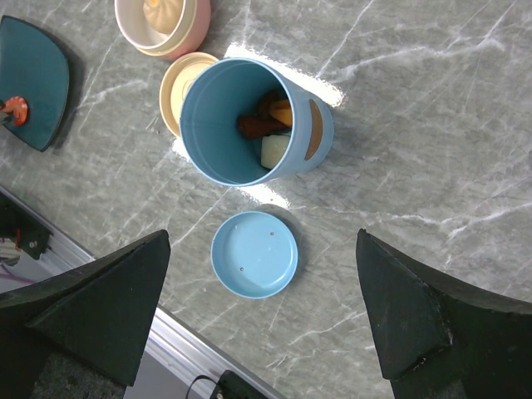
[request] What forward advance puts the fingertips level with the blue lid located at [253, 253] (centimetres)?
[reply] 14.1 centimetres in the pointing direction.
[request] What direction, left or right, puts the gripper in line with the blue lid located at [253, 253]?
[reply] Confirmed: left.
